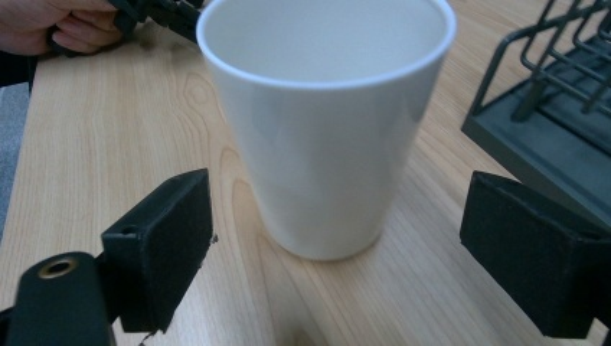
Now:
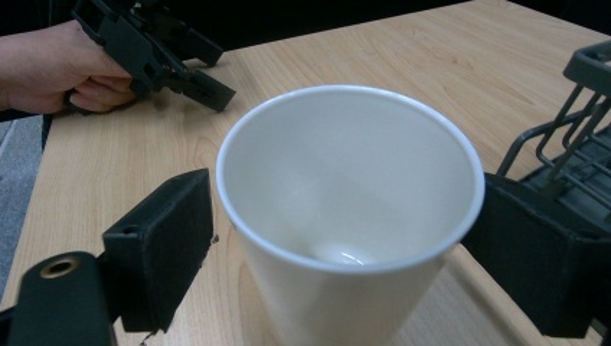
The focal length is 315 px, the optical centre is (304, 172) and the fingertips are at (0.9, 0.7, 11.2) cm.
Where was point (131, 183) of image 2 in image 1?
[123, 116]
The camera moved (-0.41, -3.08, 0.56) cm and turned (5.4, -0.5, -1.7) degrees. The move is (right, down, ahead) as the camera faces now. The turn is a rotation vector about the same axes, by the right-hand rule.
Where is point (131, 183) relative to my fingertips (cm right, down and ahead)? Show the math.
Same point in image 1: (123, 116)
Lens distortion: small
Corrected for the turn = (123, 116) rotated by (-5.4, 0.5, 1.7) degrees = (130, 141)
Disparity in y = 141 - 183 = -42 px
Pixels from centre = 141 - 172 = -31 px
Depth = (focal length * move down - pixels from centre * move ahead) / disparity = (315 * (-3.08) - (-31) * 0.56) / (-42) = (-970.2 - (-17.36)) / (-42) = -952.84 / (-42) = 22.7 cm
Right of the camera = (x - centre x) * depth / focal length = (131 - 304) * 22.7 / 315 = -12.5 cm
Down from the camera = (y - centre y) * depth / focal length = (183 - 172) * 22.7 / 315 = 0.8 cm
From the fingertips = (right, down, depth) - fingertips = (-12.5, 0.8, 22.7) - (0.9, 0.7, 11.2) = (-13.4, 0.1, 11.5) cm
Would the fingertips close on that exact spot? no
